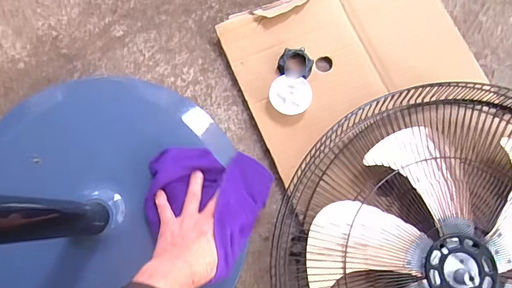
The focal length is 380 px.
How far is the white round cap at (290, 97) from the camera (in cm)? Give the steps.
Endpoints: (268, 94), (312, 94)
Actual span ≈ 6.7 cm
Span in pixels = 312 − 268 = 44 px
Depth = focal length × actual span ÷ span in pixels = 380 × 6.7 ÷ 44 = 57.9 cm
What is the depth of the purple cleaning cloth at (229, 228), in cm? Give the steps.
Endpoints: (210, 152), (211, 282)
Actual span ≈ 17.4 cm
Span in pixels = √((211 − 210)² + (282 − 152)²) = 130 px
Depth = focal length × actual span ÷ span in pixels = 380 × 17.4 ÷ 130 = 50.9 cm
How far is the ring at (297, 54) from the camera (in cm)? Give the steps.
Endpoints: (277, 63), (313, 63)
Actual span ≈ 5.7 cm
Span in pixels = 313 − 277 = 36 px
Depth = focal length × actual span ÷ span in pixels = 380 × 5.7 ÷ 36 = 60.2 cm
